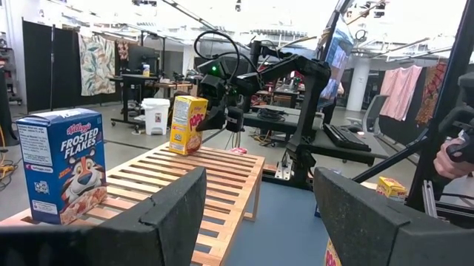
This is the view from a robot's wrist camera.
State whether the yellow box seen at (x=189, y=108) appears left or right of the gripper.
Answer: left
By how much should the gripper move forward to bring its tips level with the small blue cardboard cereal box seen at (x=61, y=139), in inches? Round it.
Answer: 5 in
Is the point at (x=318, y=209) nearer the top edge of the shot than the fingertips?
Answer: no
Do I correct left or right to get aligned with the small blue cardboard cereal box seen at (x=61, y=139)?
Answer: left
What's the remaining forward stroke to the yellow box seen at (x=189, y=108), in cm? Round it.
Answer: 40 cm
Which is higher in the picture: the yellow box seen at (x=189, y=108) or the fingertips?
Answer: the yellow box seen at (x=189, y=108)
